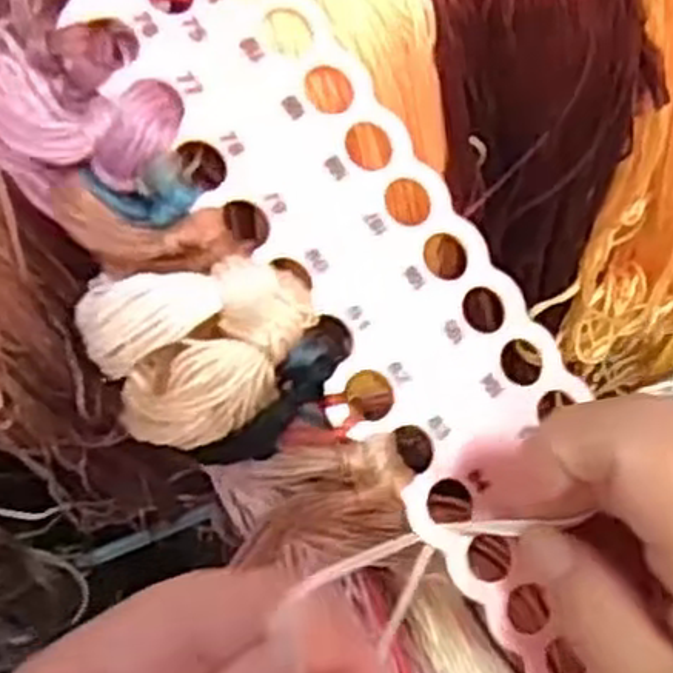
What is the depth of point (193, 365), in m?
0.215
